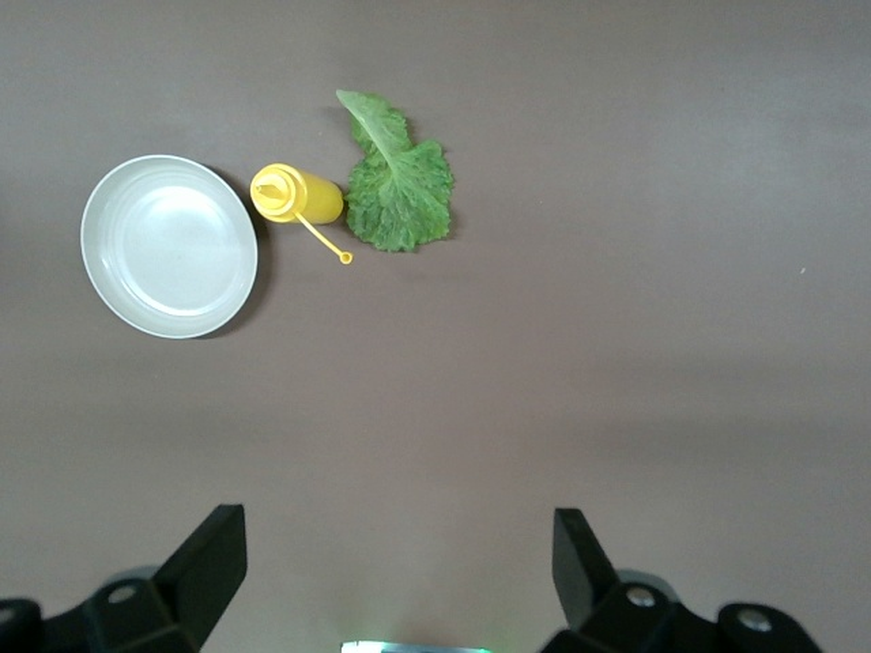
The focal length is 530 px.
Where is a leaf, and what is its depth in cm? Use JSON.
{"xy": [400, 187], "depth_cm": 54.6}
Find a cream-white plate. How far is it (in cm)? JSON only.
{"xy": [168, 231], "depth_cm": 58.5}
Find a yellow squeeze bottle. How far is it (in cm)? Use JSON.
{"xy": [289, 193], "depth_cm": 42.8}
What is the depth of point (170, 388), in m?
0.628
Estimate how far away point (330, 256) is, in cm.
58.6
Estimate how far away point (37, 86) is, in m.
0.568
